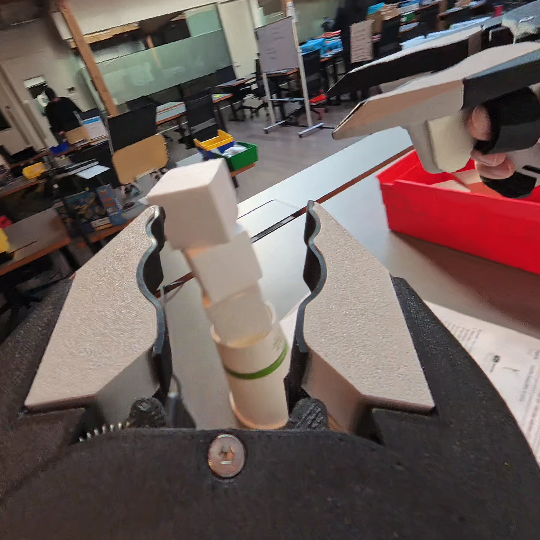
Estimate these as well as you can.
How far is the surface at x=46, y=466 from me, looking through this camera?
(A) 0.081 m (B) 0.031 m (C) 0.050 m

C

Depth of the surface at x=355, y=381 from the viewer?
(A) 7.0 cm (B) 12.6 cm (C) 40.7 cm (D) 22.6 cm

A

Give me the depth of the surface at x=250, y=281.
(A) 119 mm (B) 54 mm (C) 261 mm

C

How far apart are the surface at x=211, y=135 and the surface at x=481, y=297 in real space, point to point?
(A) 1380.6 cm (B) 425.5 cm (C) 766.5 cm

B

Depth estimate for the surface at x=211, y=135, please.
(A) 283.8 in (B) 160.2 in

B

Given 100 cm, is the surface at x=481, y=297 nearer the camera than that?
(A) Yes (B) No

A

